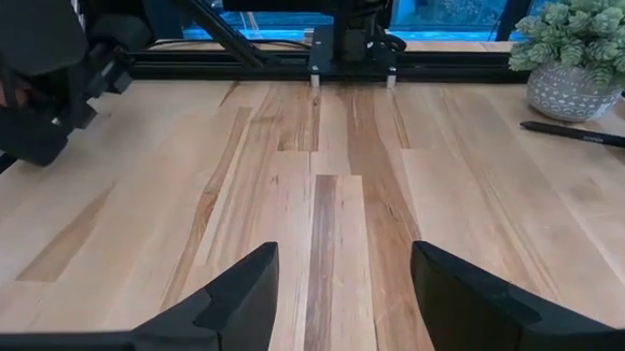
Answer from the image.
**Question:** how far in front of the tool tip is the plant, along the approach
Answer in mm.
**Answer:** approx. 275 mm

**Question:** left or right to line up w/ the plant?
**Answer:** right

